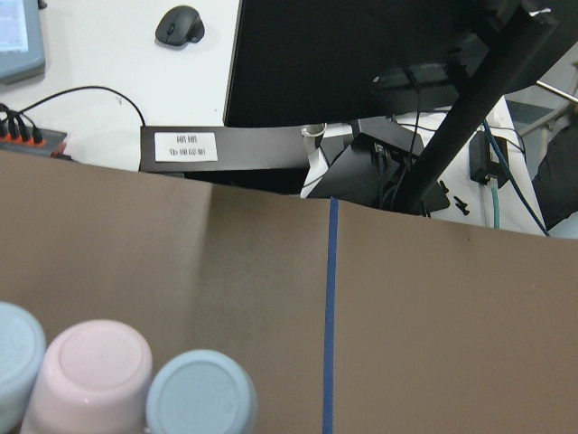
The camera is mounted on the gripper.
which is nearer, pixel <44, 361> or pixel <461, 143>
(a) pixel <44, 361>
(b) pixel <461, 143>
a
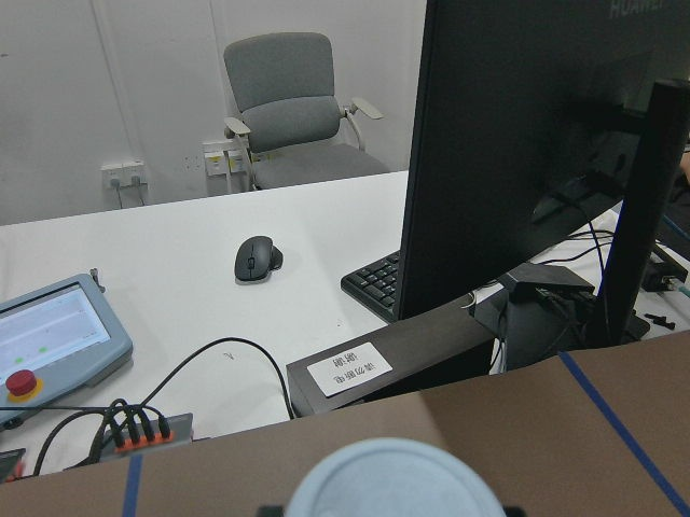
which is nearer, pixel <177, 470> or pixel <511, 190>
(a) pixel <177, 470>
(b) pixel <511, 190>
a
